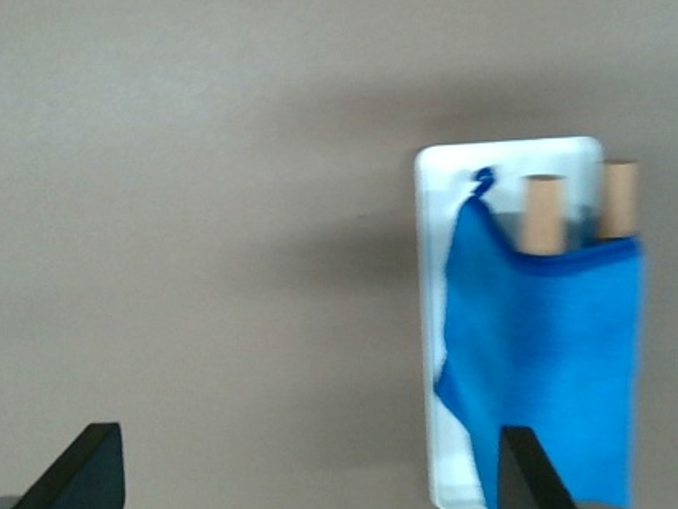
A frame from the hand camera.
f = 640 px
The distance from the camera to the tray at (502, 157) is 0.375 m.
The distance from the camera to the spot at (502, 246) is 0.275 m.
The distance from the camera to the spot at (665, 89) is 0.371 m.
The distance from the camera to the spot at (357, 481) is 0.432 m.
